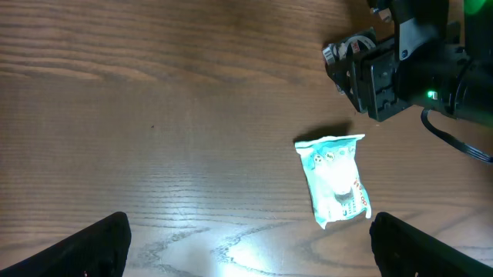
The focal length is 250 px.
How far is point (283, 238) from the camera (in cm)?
33.3
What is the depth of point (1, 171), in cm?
27.6
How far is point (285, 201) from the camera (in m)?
0.330
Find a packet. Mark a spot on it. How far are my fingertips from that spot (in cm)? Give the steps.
Where the fingertips would meet: pixel (245, 227), depth ≈ 9.5 cm
Packet: pixel (340, 195), depth ≈ 31.9 cm
Forward = object depth - fingertip depth = 31.9 - 9.5 = 22.4 cm
Right of the fingertips ≈ 11.8 cm
Down from the fingertips ≈ 3.9 cm
Total distance = √(forward² + right² + down²) = √(22.4² + 11.8² + 3.9²) = 25.6 cm
